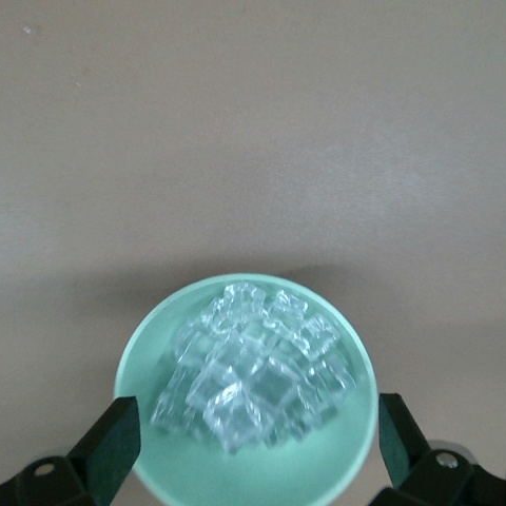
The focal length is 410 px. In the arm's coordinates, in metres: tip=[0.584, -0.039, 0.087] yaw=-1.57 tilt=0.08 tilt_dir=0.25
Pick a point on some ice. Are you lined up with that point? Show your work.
Ice: pixel (252, 369)
Where the gripper would land: (267, 356)
Gap right in the picture ≈ -0.009 m
Gap up in the picture ≈ -0.008 m
Picture right, in the arm's axes = (cos(yaw), sin(yaw)) = (cos(-1.57), sin(-1.57)) = (0.001, -1.000)
Picture up, in the arm's axes = (-sin(yaw), cos(yaw)) = (1.000, 0.001)
Move = gap right × picture right + gap up × picture up = -0.009 × (0.001, -1.000) + (-0.008) × (1.000, 0.001) = (-0.008, 0.009) m
Goal = tip + move = (0.584, -0.039) + (-0.008, 0.009) = (0.576, -0.030) m
Length of the move = √((-0.008)² + 0.009²) = 0.012 m
Lined up (within 0.02 m)? 0.012 < 0.02, so yes
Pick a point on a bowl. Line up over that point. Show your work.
Bowl: pixel (157, 468)
Where the gripper would land: (267, 356)
Gap right in the picture ≈ -0.059 m
Gap up in the picture ≈ -0.056 m
Picture right, in the arm's axes = (cos(yaw), sin(yaw)) = (cos(-1.57), sin(-1.57)) = (0.001, -1.000)
Picture up, in the arm's axes = (-sin(yaw), cos(yaw)) = (1.000, 0.001)
Move = gap right × picture right + gap up × picture up = -0.059 × (0.001, -1.000) + (-0.056) × (1.000, 0.001) = (-0.056, 0.059) m
Goal = tip + move = (0.584, -0.039) + (-0.056, 0.059) = (0.528, 0.020) m
Length of the move = √((-0.056)² + 0.059²) = 0.081 m
Lined up to begin with (within 0.02 m)? 0.081 ≥ 0.02, so no
